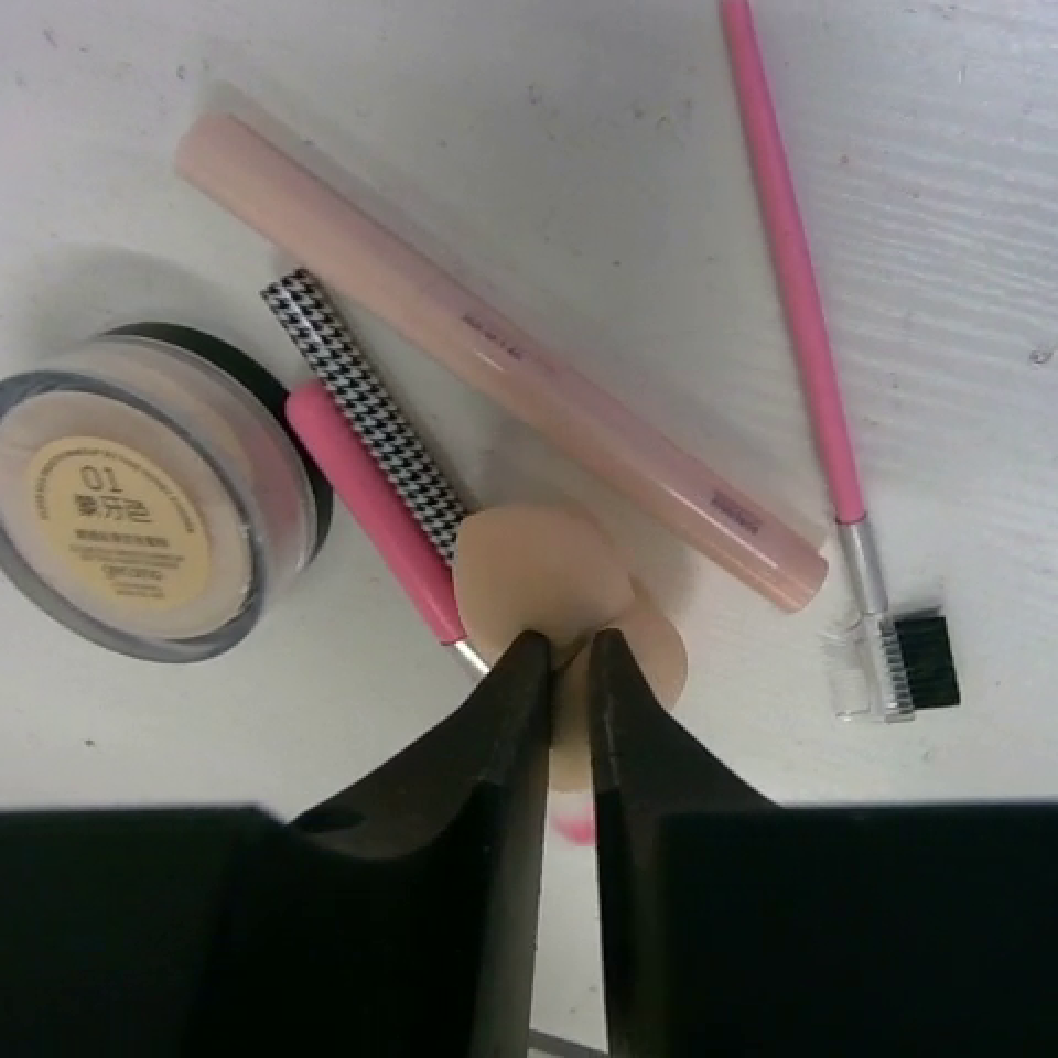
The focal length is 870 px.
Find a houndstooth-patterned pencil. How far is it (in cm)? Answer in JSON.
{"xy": [298, 298], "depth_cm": 15.3}
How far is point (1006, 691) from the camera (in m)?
0.173
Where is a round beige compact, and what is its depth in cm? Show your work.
Location: (137, 483)
Opposite edges: (79, 348), (217, 654)
Size in the image = √((217 − 79)² + (654 − 348)²) = 336 px
True size ≈ 6.1 cm
Depth = focal length × true size ÷ size in the image = 870 × 6.1 ÷ 336 = 15.8 cm
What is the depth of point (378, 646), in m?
0.198
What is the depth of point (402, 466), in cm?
16.5
